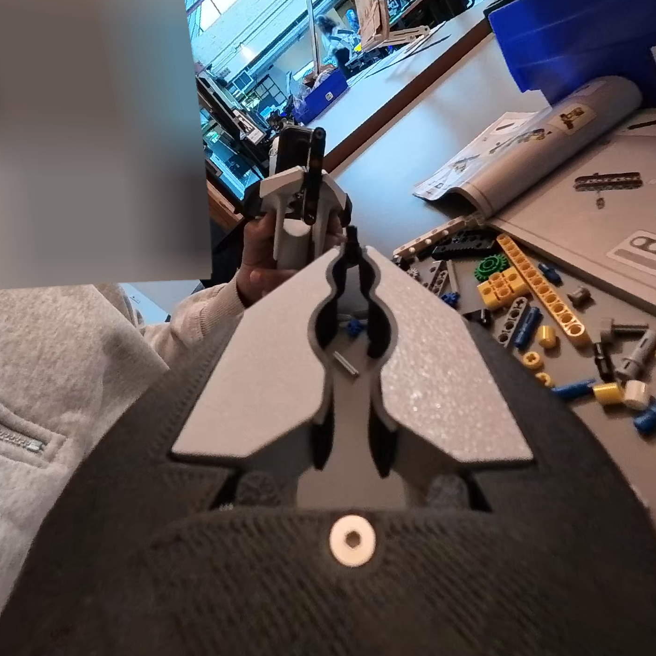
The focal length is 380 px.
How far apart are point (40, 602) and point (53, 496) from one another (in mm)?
214

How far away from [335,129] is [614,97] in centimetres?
89.9

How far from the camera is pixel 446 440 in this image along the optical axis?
0.224ft

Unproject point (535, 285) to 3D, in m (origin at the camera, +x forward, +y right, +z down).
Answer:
(0.192, 0.112, -0.024)

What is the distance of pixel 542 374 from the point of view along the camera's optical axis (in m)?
0.162

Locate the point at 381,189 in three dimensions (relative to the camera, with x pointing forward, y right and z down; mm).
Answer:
(481, 73, -189)

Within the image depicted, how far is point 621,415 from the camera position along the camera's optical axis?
0.136 m

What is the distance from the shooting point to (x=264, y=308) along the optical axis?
9.9 cm

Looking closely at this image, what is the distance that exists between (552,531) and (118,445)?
7.1 cm

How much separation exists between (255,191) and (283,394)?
23.9 centimetres

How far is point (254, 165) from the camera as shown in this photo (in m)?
2.534

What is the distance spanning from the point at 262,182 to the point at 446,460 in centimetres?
24.3

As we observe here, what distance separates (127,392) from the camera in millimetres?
311

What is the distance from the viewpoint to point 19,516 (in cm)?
21.3

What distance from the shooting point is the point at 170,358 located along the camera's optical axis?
1.291ft

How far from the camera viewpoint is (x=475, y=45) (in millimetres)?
683

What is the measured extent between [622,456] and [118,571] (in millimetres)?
149

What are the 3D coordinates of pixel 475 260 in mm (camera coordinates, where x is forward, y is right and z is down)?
(251, 104, -49)
